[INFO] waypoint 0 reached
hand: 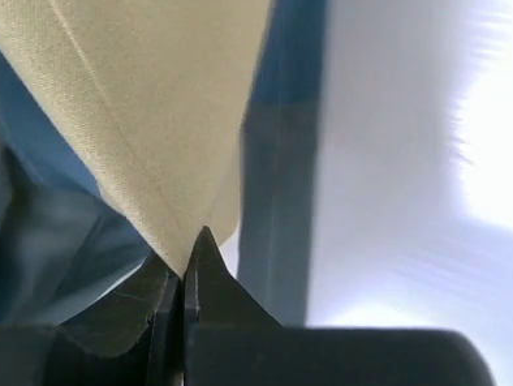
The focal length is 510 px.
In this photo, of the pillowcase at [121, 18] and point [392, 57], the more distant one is point [392, 57].
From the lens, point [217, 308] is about 8.6 centimetres away.
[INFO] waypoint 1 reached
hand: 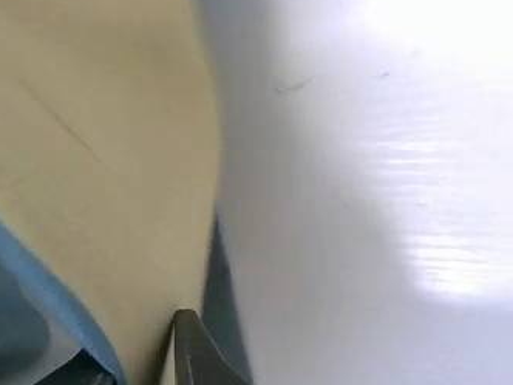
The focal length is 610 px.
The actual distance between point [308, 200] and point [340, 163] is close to 2.1 centimetres.
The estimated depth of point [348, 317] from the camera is 25.6 centimetres.
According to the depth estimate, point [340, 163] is 26.5 centimetres from the camera.
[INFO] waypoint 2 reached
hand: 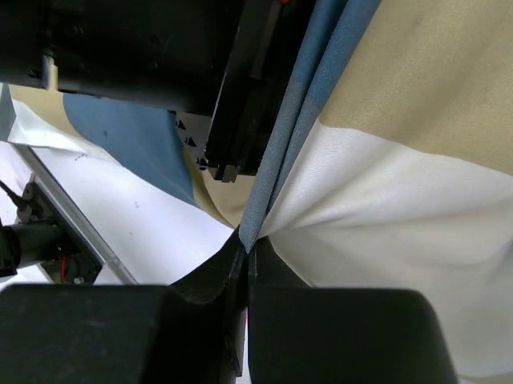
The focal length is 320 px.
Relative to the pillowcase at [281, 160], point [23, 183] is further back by 39.8 centimetres.
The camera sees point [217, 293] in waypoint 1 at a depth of 28.0 centimetres.
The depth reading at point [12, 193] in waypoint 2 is 51.3 centimetres.
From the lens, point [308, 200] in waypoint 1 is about 26.9 centimetres away.
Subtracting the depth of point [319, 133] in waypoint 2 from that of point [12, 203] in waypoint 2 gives 40.4 centimetres.
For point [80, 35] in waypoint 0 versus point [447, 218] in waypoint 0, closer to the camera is point [80, 35] in waypoint 0.
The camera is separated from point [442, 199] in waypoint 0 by 22.3 centimetres.
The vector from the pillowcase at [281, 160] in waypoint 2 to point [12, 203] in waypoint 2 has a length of 59.9 centimetres.
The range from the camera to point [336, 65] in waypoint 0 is 24.1 centimetres.
